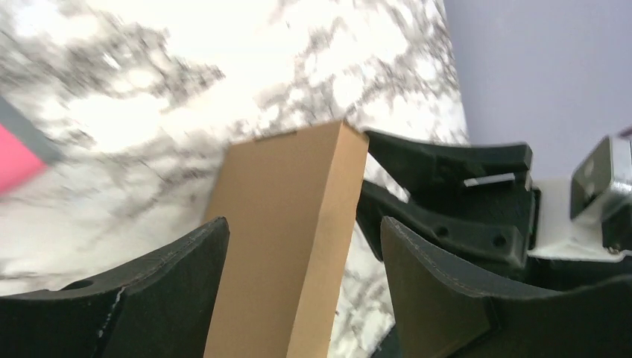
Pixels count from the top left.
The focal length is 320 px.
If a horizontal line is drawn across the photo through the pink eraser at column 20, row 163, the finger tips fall below it.
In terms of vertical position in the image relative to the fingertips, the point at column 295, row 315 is further down.
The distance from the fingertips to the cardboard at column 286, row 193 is 6 cm.
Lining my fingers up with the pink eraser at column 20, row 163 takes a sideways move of 15 cm left.
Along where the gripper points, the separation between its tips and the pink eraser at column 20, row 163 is 4 cm.
